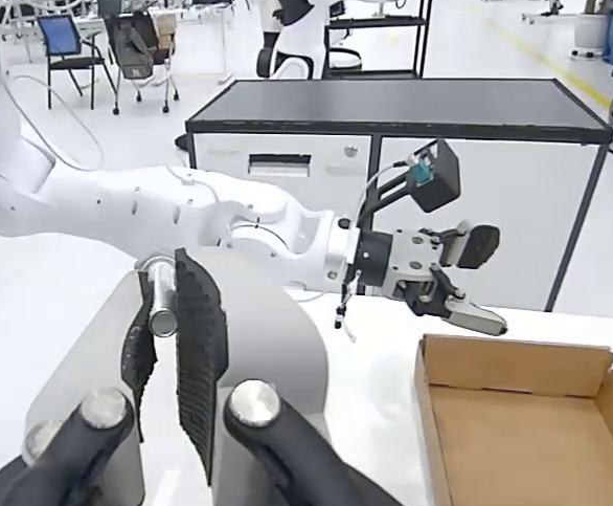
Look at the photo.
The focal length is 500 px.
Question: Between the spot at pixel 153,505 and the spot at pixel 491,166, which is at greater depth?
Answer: The spot at pixel 491,166 is more distant.

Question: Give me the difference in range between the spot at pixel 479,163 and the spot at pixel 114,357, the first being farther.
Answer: The spot at pixel 479,163 sits 88.2 centimeters further back.

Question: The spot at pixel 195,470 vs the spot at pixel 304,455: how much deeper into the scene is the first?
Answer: It's 43.6 centimeters farther away.

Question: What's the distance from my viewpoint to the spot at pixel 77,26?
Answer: It's roughly 351.4 centimeters from the lens.

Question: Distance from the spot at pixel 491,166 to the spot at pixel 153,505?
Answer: My estimate is 80.2 centimeters.

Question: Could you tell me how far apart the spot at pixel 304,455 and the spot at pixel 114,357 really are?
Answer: roughly 4.2 centimeters

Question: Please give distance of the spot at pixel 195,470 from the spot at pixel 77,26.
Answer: Estimated: 386.8 centimeters.

